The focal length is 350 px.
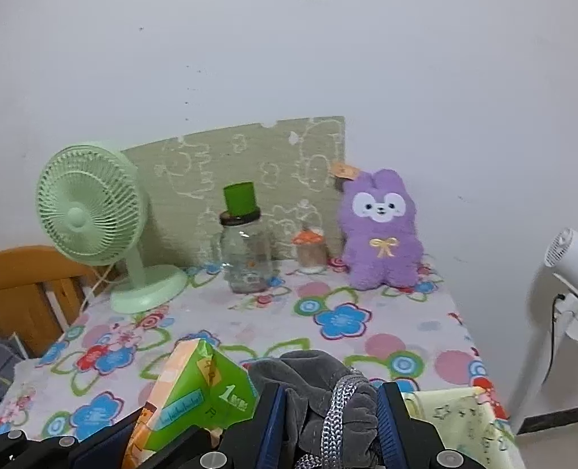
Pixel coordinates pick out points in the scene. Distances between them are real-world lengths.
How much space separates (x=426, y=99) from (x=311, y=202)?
300 millimetres

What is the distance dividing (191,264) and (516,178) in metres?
0.717

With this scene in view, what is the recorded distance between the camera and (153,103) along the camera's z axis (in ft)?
2.118

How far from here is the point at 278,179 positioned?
2.222 feet

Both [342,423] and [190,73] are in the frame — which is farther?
[190,73]

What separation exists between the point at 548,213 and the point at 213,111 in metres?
0.724

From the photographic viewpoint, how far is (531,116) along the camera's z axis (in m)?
0.557

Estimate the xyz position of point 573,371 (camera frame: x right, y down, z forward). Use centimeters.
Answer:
(88.4, 38.5, 76.2)

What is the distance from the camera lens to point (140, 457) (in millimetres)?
108

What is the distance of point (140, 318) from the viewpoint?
0.571 meters

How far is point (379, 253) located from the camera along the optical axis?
0.549 m

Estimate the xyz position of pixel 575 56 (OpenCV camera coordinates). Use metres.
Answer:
(0.567, -0.425, 0.484)

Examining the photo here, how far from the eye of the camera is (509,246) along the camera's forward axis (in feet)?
2.150

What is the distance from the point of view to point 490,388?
1.054 ft

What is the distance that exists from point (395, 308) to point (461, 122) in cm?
38.3

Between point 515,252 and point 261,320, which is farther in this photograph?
point 515,252

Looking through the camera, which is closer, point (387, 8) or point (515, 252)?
point (387, 8)

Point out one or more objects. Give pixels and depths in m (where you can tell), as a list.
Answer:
- grey drawstring pouch (328, 405): 0.109 m
- pale yellow fabric box (470, 422): 0.211 m
- wooden headboard (15, 285)
